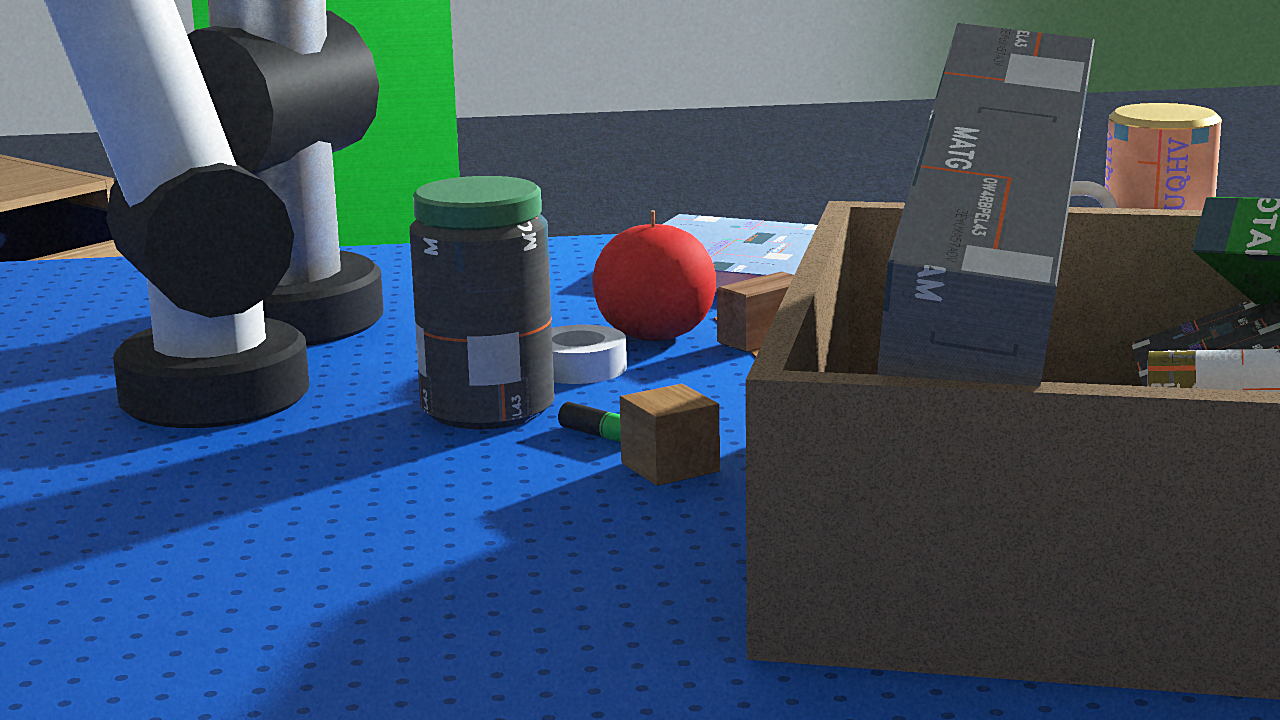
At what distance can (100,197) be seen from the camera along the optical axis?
6.882ft

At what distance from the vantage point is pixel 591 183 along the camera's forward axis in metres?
4.586

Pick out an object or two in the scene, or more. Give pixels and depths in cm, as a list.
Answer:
- battery (590, 420): 100.1 cm
- jar (482, 301): 99.2 cm

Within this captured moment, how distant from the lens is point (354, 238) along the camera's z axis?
3924 mm

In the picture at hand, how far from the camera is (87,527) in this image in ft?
2.960

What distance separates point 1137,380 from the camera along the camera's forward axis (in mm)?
979

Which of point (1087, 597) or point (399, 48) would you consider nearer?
point (1087, 597)

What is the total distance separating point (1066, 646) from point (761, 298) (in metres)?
0.445

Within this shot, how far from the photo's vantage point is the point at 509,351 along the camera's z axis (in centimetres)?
100.5

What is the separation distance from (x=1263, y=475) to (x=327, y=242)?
0.672m

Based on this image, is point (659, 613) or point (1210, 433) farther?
point (659, 613)

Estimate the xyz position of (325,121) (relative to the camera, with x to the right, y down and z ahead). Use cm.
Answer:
(-19.6, -14.9, 116.0)

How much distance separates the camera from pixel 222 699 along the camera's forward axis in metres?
0.734

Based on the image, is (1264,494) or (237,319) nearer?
(1264,494)

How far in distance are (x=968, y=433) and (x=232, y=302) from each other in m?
0.476

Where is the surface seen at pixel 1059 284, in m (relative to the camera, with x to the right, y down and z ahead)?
(0.219, -0.039, 0.971)

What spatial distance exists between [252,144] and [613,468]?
1.099ft

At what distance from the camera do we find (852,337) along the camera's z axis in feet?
3.290
